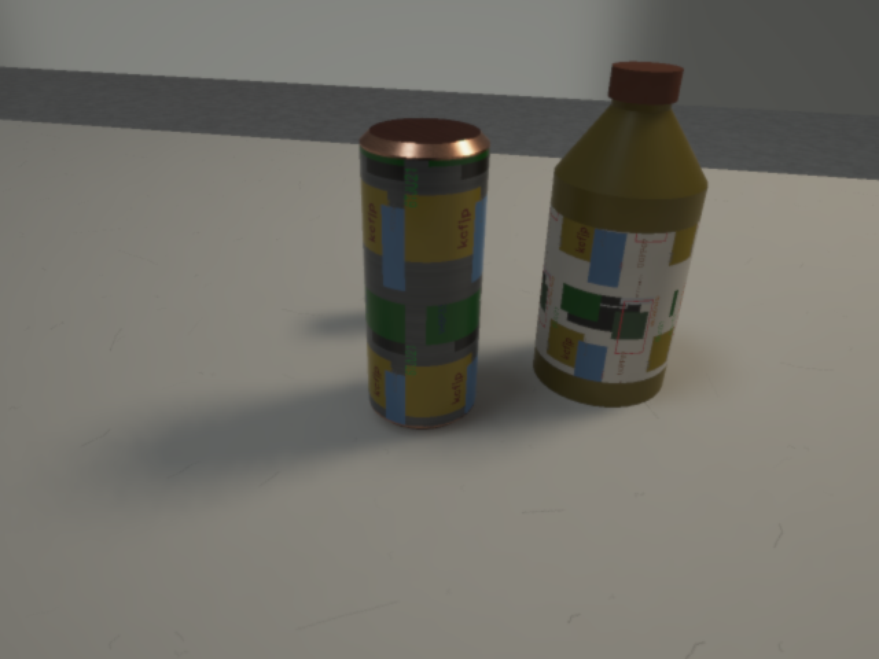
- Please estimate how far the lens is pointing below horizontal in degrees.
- 30°
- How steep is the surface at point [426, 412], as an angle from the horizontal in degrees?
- 90°
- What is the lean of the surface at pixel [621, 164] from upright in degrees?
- 35°
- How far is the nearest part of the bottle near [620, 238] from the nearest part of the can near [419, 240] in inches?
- 1.5 in
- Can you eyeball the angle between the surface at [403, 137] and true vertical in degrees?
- 88°
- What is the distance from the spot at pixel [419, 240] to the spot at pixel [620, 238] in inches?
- 3.6 in
